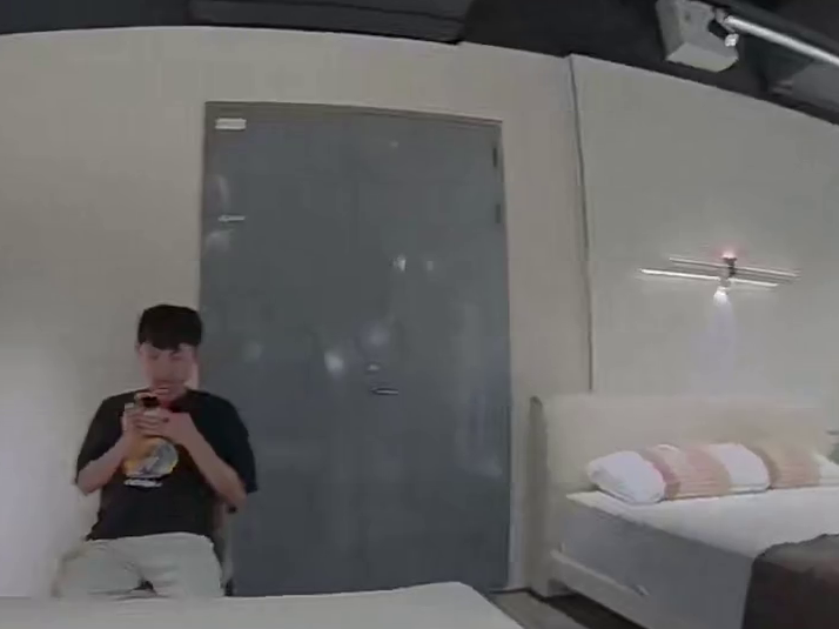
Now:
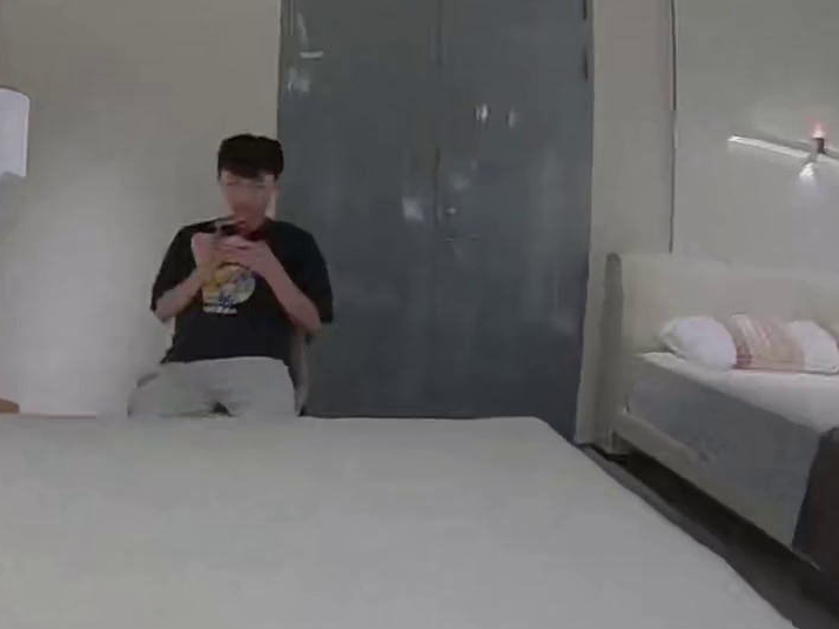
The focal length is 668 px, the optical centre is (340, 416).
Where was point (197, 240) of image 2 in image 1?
[122, 409]
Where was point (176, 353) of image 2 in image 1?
[101, 529]
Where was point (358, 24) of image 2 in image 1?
[277, 185]
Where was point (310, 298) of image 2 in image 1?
[234, 468]
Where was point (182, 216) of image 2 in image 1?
[105, 387]
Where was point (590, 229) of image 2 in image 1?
[510, 375]
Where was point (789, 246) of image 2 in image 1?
[708, 370]
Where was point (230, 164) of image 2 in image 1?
[150, 335]
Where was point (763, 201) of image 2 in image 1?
[678, 329]
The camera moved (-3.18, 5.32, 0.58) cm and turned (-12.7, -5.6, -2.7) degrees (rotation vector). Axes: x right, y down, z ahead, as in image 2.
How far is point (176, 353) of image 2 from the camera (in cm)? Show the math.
Match in image 1: (101, 529)
Lens distortion: too large to triangulate
Estimated depth ≈ 185.2 cm
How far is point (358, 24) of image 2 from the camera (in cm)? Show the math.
Match in image 1: (277, 185)
Lens distortion: too large to triangulate
Estimated depth ≈ 265.6 cm
